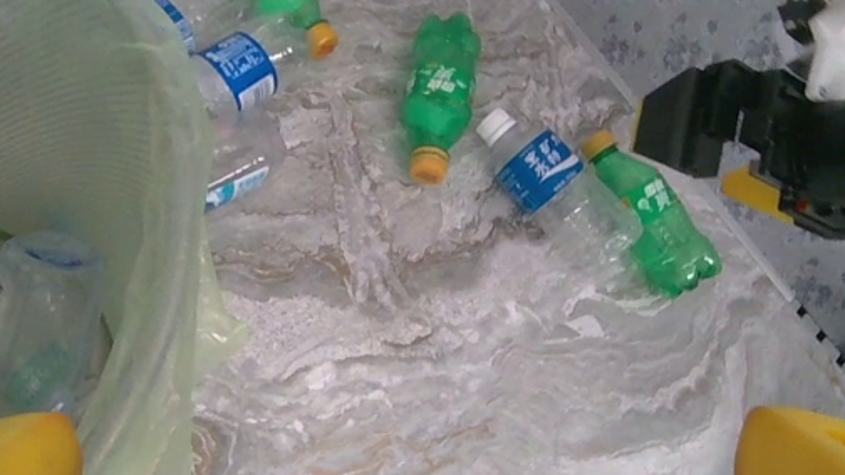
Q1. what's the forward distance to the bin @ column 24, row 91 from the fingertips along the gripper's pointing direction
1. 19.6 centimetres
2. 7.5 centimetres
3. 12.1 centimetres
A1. 1

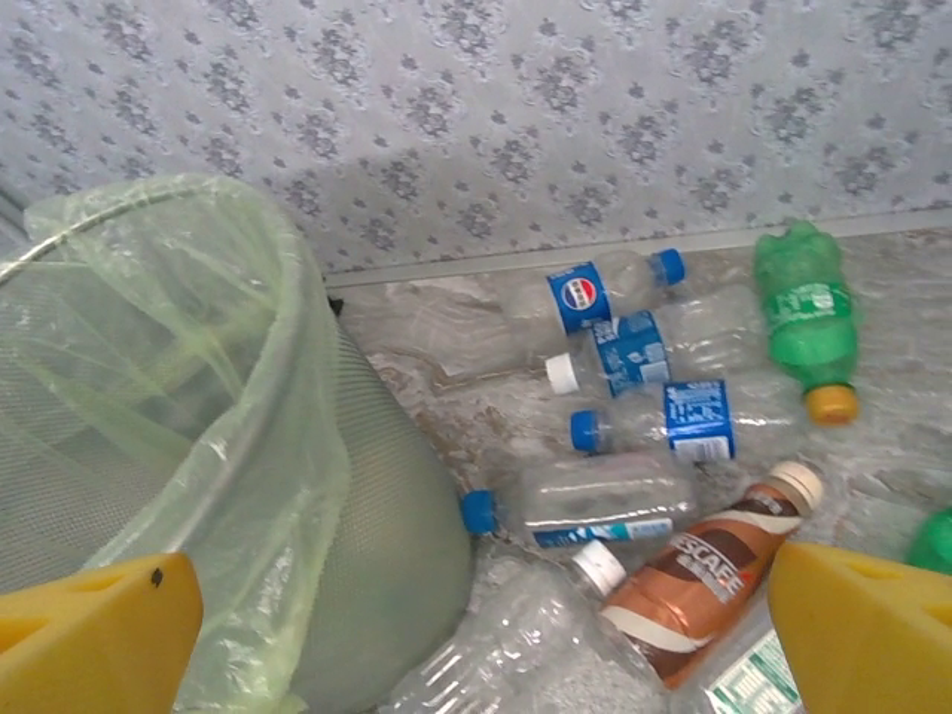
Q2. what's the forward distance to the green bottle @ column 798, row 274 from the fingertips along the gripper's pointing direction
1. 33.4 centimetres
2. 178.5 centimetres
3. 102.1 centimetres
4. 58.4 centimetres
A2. 1

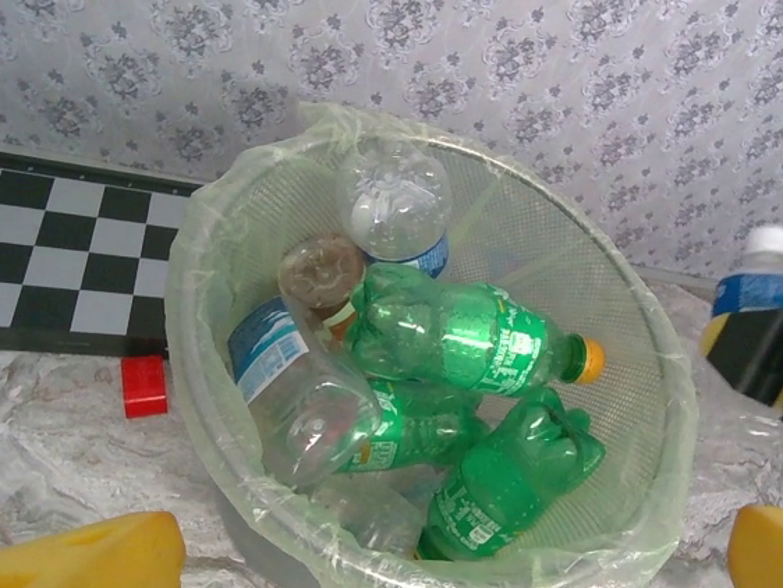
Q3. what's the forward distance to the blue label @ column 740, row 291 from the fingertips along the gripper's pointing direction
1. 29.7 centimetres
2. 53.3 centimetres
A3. 1

